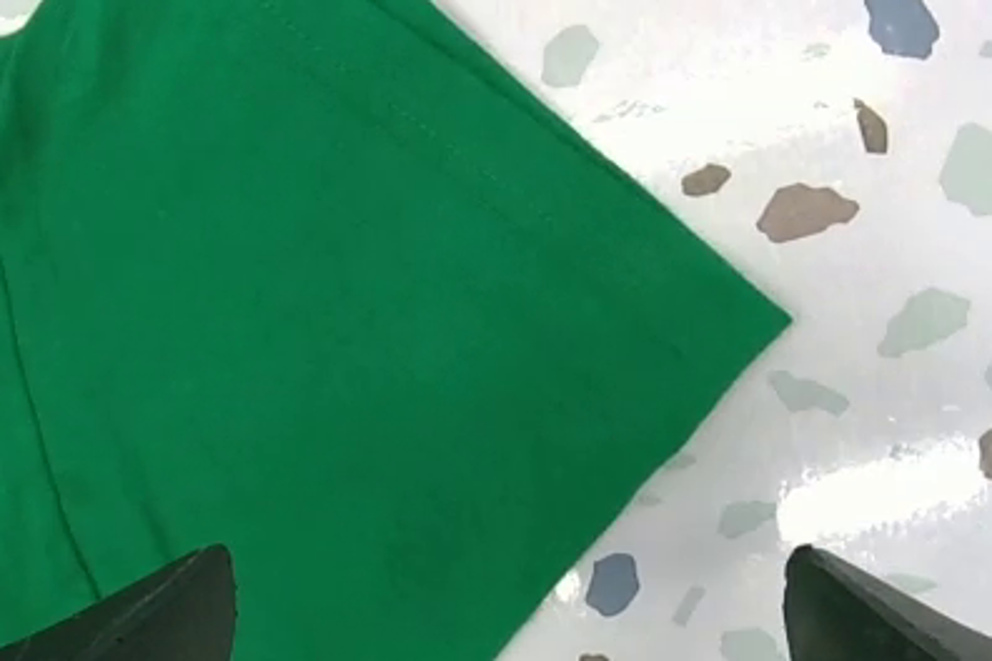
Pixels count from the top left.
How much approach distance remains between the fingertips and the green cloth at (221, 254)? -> 9.9 centimeters
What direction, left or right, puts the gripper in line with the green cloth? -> left
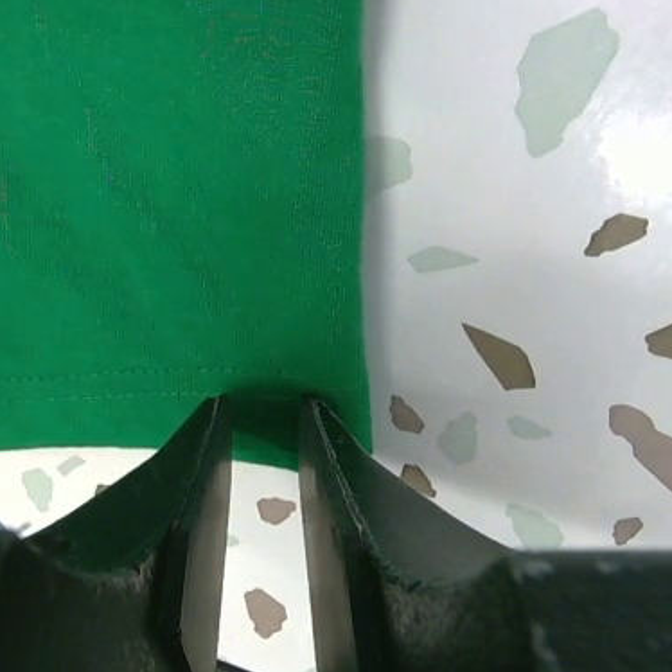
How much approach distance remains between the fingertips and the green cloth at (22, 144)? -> 3.2 centimeters
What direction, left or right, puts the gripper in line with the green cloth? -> left
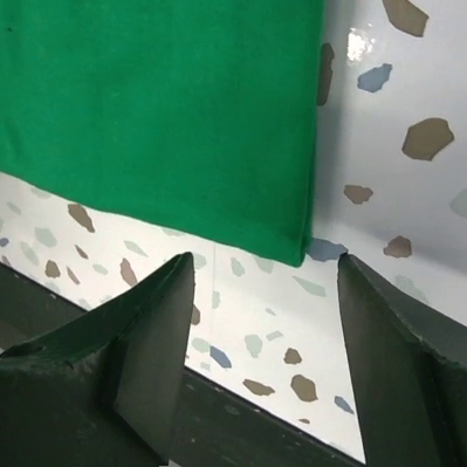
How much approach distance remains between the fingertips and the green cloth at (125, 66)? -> 6.3 centimeters
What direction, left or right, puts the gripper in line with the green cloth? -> left
